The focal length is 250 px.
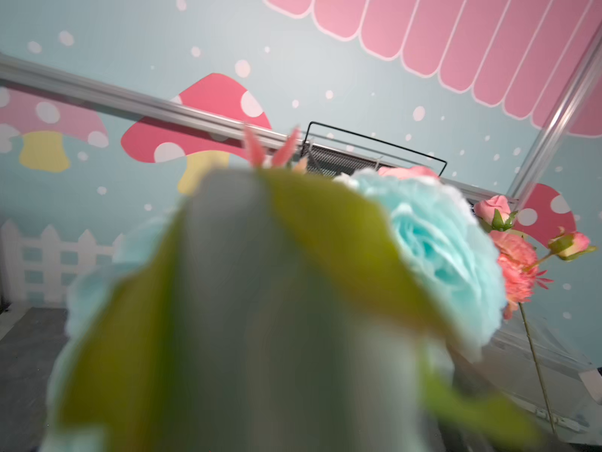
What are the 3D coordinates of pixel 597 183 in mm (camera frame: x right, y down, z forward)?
(704, -95, 602)

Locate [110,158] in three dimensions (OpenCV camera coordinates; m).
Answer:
(-0.354, -0.118, 0.463)

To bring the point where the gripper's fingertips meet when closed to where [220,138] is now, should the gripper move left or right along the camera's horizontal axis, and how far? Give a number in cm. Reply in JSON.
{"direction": "left", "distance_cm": 16.1}

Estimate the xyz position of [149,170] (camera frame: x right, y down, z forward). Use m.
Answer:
(-0.299, -0.102, 0.491)

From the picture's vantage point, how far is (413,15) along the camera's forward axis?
511 mm

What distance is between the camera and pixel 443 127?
0.629 metres

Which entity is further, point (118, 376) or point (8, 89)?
point (8, 89)

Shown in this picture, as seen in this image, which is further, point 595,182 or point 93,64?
point 595,182

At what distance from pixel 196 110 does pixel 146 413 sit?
0.481 metres

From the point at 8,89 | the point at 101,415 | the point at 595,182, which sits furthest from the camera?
the point at 595,182

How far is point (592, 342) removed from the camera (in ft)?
1.916

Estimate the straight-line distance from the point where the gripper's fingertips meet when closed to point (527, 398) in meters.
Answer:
0.675

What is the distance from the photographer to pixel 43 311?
50.9 cm

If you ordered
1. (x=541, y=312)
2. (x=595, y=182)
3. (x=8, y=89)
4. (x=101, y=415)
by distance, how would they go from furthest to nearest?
(x=541, y=312) → (x=595, y=182) → (x=8, y=89) → (x=101, y=415)

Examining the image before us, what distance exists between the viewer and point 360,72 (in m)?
0.530

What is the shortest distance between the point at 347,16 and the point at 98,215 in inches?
24.15

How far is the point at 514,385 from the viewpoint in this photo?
0.515 m

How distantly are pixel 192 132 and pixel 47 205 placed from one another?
29.6 centimetres

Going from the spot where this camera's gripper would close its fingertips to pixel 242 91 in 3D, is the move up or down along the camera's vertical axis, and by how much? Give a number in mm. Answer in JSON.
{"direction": "up", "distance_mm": 294}

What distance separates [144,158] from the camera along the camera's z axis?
47.9 centimetres

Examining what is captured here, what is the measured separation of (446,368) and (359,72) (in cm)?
57.2

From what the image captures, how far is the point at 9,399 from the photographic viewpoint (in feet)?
1.239

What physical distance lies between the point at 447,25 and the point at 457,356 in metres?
0.685

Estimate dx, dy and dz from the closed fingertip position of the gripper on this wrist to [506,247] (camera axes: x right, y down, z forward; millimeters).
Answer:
(261, -23, 227)

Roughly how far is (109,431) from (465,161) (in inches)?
32.26

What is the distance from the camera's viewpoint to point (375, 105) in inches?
22.27
